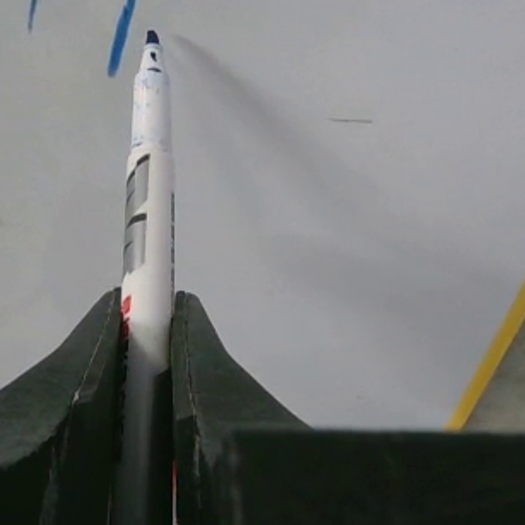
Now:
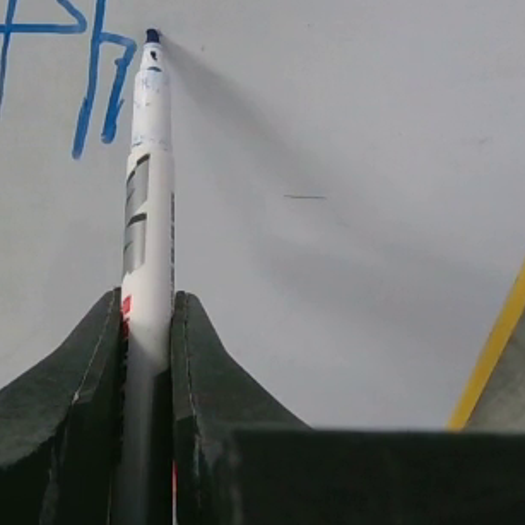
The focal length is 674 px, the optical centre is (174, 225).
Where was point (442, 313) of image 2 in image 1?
[483, 249]
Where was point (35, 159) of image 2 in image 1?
[67, 76]
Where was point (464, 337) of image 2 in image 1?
[503, 276]
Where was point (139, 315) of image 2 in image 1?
moved
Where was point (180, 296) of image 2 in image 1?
on the gripper
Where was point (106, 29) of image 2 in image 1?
out of view
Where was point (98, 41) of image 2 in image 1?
out of view
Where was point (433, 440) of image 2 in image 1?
on the gripper
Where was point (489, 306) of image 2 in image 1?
out of view
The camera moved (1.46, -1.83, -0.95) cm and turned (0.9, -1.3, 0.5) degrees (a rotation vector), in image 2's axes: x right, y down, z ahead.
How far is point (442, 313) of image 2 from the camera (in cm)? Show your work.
Match in image 1: (483, 249)
Lens distortion: small
With the camera's turn undone = (483, 249) rotated by (-0.9, 1.3, -0.5) degrees = (502, 257)
Disparity in x = 502 - 442 = 60 px
Pixels from centre = 502 - 174 = 328 px
Depth = (focal length * move right - pixels from centre * move ahead) / disparity = (674 * 1.46 - 328 * (-0.95)) / 60 = (984.04 - (-311.6)) / 60 = 1295.64 / 60 = 21.6 cm
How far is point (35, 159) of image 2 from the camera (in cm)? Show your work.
Match in image 1: (67, 76)
Lens distortion: small
With the camera's turn undone = (67, 76) rotated by (-0.9, 1.3, -0.5) degrees = (82, 88)
Disparity in y = 88 - 159 = -71 px
Pixels from centre = 88 - 225 = -137 px
Depth = (focal length * move down - pixels from centre * move ahead) / disparity = (674 * (-1.83) - (-137) * (-0.95)) / (-71) = (-1233.42 - 130.15) / (-71) = -1363.57 / (-71) = 19.2 cm
